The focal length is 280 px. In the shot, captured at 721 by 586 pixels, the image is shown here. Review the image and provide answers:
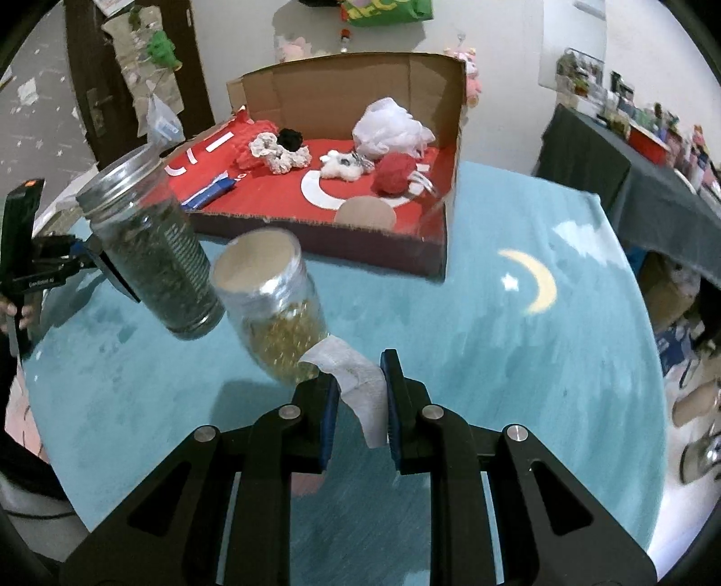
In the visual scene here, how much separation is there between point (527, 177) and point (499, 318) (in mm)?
250

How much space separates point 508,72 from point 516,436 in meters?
1.238

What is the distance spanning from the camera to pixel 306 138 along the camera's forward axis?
0.401m

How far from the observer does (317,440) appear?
0.069 m

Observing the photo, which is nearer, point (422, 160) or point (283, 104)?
point (422, 160)

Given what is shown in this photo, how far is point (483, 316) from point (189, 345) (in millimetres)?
202

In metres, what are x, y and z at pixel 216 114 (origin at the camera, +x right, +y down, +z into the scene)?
(-0.881, -1.069, 1.317)

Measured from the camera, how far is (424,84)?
0.281 meters

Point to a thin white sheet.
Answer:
[361,383]

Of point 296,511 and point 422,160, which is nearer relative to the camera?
point 296,511

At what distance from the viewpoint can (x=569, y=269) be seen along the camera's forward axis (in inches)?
7.41

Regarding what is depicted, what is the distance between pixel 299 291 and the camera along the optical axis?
0.109 meters

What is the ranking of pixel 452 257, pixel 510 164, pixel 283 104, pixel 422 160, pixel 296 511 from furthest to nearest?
pixel 510 164 → pixel 283 104 → pixel 422 160 → pixel 452 257 → pixel 296 511

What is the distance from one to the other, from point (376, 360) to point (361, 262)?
0.078 meters

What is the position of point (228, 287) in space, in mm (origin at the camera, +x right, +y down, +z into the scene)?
(-49, 0, 96)

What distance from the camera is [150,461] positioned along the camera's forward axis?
11.0cm

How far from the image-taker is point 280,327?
112 mm

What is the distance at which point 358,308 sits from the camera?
181mm
